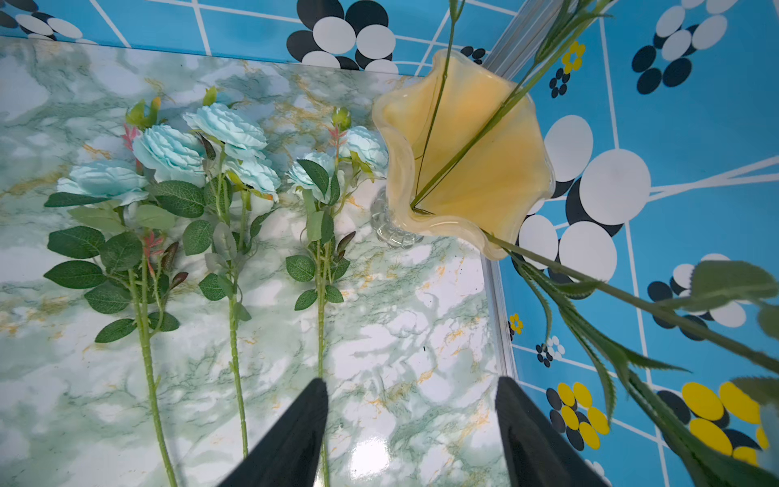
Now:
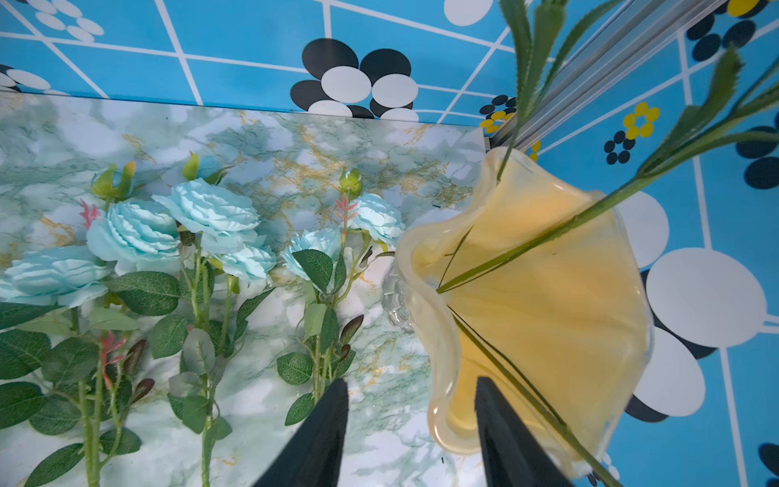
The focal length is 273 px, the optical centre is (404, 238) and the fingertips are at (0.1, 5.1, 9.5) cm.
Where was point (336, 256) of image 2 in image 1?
[331, 173]
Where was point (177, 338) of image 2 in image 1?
[205, 239]
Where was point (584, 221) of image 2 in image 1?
[509, 107]
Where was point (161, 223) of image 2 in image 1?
[188, 142]
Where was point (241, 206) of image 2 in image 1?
[254, 125]
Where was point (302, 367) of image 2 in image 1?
[306, 268]
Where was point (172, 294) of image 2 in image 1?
[199, 202]
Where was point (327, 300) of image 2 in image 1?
[325, 209]
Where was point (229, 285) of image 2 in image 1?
[243, 203]
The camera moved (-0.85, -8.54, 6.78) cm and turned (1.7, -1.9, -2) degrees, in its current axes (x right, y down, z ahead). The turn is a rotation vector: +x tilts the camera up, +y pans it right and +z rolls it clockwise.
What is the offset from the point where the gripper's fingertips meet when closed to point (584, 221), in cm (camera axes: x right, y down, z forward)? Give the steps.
In image 1: (509, 107)
Lens distortion: small, but non-square pixels can throw off triangulation
Depth ≈ 16.5 cm
Right of the camera = (x - centre x) * depth / focal length = (584 - 404) * 16.5 / 273 = 10.9 cm
Down from the camera = (y - centre y) * depth / focal length = (221 - 238) * 16.5 / 273 = -1.0 cm
From the fingertips = (right, down, depth) - fingertips = (10.9, -1.0, 16.5) - (0.1, 5.1, 9.5) = (10.8, -6.1, 7.0) cm
Would closing now pinch that exact spot? no
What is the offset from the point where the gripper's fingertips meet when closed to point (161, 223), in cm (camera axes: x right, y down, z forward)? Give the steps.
In image 1: (188, 142)
Lens distortion: small, but non-square pixels can throw off triangulation
Depth ≈ 23.9 cm
Right of the camera ≈ -21.4 cm
Down from the camera ≈ -1.2 cm
From the fingertips = (right, down, depth) - fingertips = (-21.4, -1.2, 23.9) - (0.1, 5.1, 9.5) = (-21.5, -6.3, 14.4) cm
Would closing now pinch that exact spot? no
